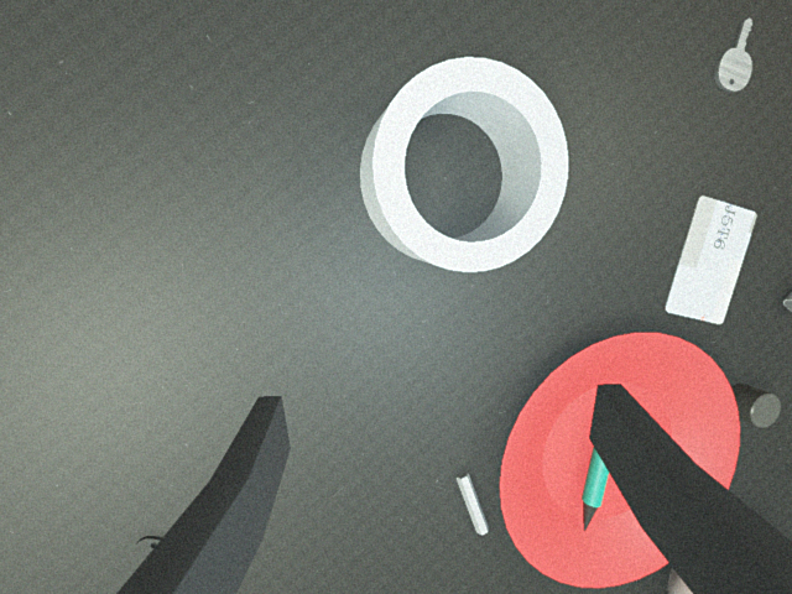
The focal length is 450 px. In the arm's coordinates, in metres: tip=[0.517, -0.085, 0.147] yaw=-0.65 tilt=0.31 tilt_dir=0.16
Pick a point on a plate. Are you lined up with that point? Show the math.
Plate: pixel (566, 451)
Where the gripper would land: (358, 305)
Gap right in the image ≈ 0.145 m
Gap up in the image ≈ -0.120 m
Image right, in the arm's axes = (cos(yaw), sin(yaw)) = (cos(-0.65), sin(-0.65)) = (0.796, -0.605)
Image up, in the arm's axes = (-sin(yaw), cos(yaw)) = (0.605, 0.796)
Move = gap right × image right + gap up × image up = 0.145 × (0.796, -0.605) + (-0.120) × (0.605, 0.796) = (0.043, -0.183) m
Target = tip + move = (0.517, -0.085) + (0.043, -0.183) = (0.560, -0.268) m
Length of the move = √(0.043² + (-0.183)²) = 0.188 m
Lined up (within 0.02 m)? 0.188 ≥ 0.02, so no
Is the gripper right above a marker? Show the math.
Marker: pixel (593, 488)
Where the gripper would land: (358, 305)
Gap right in the image ≈ 0.159 m
Gap up in the image ≈ -0.143 m
Image right, in the arm's axes = (cos(yaw), sin(yaw)) = (cos(-0.65), sin(-0.65)) = (0.796, -0.605)
Image up, in the arm's axes = (-sin(yaw), cos(yaw)) = (0.605, 0.796)
Move = gap right × image right + gap up × image up = 0.159 × (0.796, -0.605) + (-0.143) × (0.605, 0.796) = (0.040, -0.210) m
Target = tip + move = (0.517, -0.085) + (0.040, -0.210) = (0.557, -0.295) m
Length of the move = √(0.040² + (-0.210)²) = 0.214 m
Lined up (within 0.02 m)? 0.214 ≥ 0.02, so no
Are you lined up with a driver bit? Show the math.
Driver bit: pixel (472, 503)
Where the gripper would land: (358, 305)
Gap right in the image ≈ 0.071 m
Gap up in the image ≈ -0.145 m
Image right, in the arm's axes = (cos(yaw), sin(yaw)) = (cos(-0.65), sin(-0.65)) = (0.796, -0.605)
Image up, in the arm's axes = (-sin(yaw), cos(yaw)) = (0.605, 0.796)
Move = gap right × image right + gap up × image up = 0.071 × (0.796, -0.605) + (-0.145) × (0.605, 0.796) = (-0.031, -0.158) m
Target = tip + move = (0.517, -0.085) + (-0.031, -0.158) = (0.486, -0.243) m
Length of the move = √((-0.031)² + (-0.158)²) = 0.161 m
Lined up (within 0.02 m)? 0.161 ≥ 0.02, so no
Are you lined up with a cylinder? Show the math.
Cylinder: pixel (756, 405)
Where the gripper would land: (358, 305)
Gap right in the image ≈ 0.290 m
Gap up in the image ≈ -0.095 m
Image right, in the arm's axes = (cos(yaw), sin(yaw)) = (cos(-0.65), sin(-0.65)) = (0.796, -0.605)
Image up, in the arm's axes = (-sin(yaw), cos(yaw)) = (0.605, 0.796)
Move = gap right × image right + gap up × image up = 0.290 × (0.796, -0.605) + (-0.095) × (0.605, 0.796) = (0.173, -0.251) m
Target = tip + move = (0.517, -0.085) + (0.173, -0.251) = (0.690, -0.336) m
Length of the move = √(0.173² + (-0.251)²) = 0.305 m
Lined up (within 0.02 m)? 0.305 ≥ 0.02, so no
